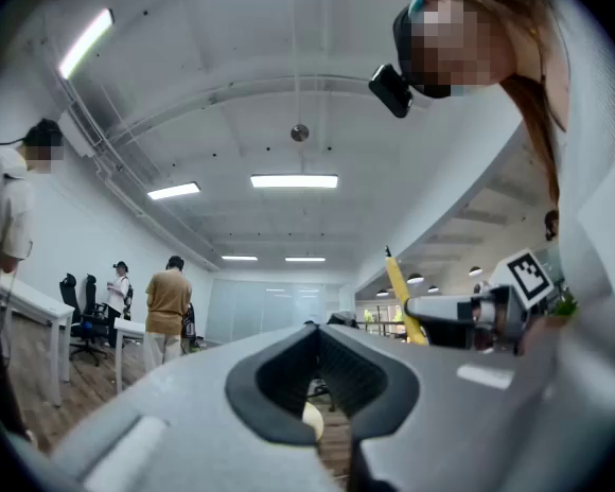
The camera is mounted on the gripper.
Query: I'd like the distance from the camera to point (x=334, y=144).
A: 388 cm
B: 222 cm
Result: B
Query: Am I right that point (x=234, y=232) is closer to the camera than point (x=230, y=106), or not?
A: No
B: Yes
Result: A
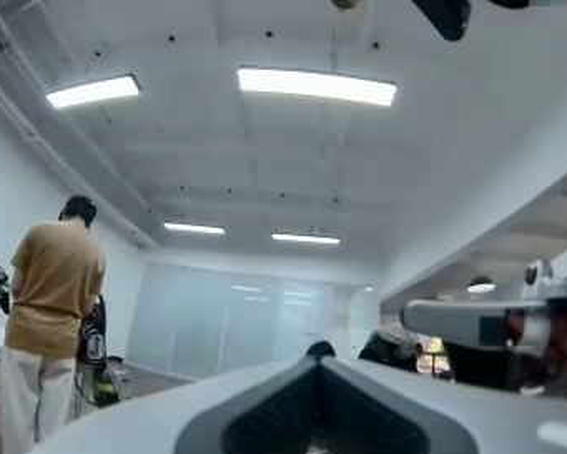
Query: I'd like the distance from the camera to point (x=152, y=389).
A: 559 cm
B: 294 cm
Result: B
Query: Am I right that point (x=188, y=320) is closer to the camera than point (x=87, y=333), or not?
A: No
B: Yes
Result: A
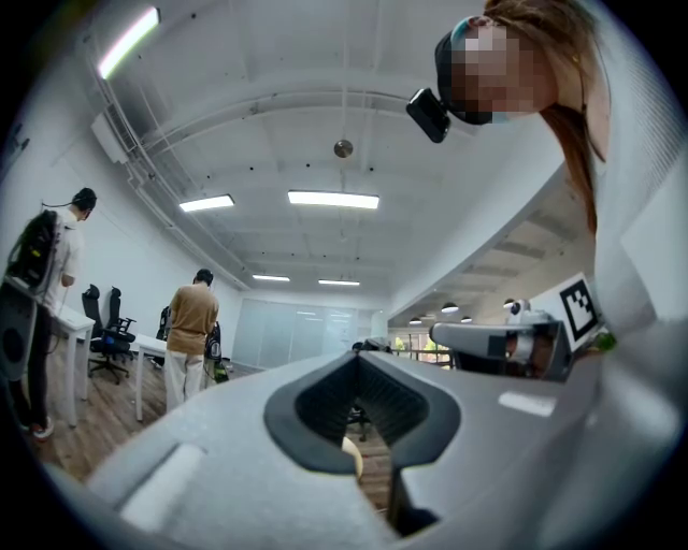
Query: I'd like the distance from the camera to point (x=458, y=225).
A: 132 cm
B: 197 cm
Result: B
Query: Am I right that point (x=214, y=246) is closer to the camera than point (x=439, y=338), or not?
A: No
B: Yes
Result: A
